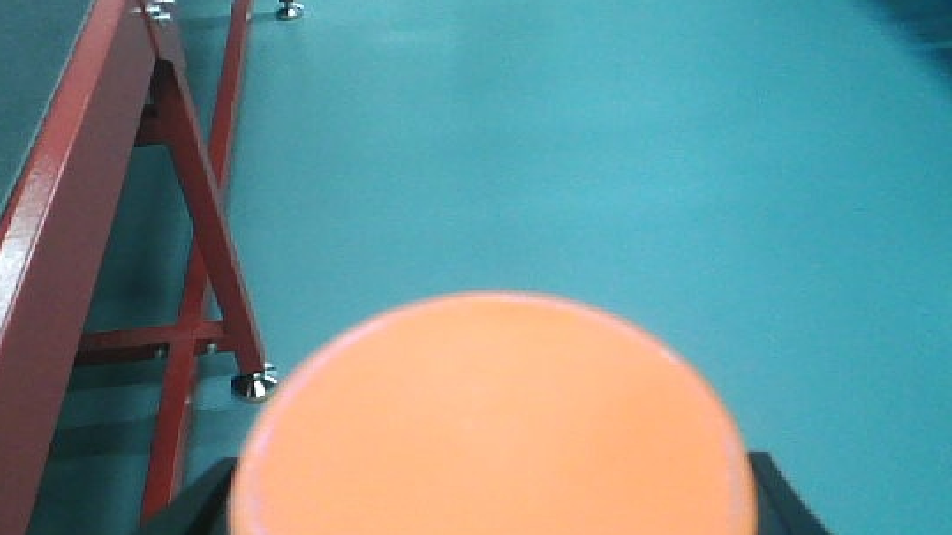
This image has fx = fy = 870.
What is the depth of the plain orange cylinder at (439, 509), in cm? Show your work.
True size ≈ 4.9 cm
Edge pixels: (228, 509), (756, 509)
Apparent size = 756 − 228 = 528 px
Distance = focal length × true size ÷ apparent size = 870 × 4.9 ÷ 528 = 8.1 cm
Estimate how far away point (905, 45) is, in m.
2.17
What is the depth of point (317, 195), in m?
1.88
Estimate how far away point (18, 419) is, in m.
0.57
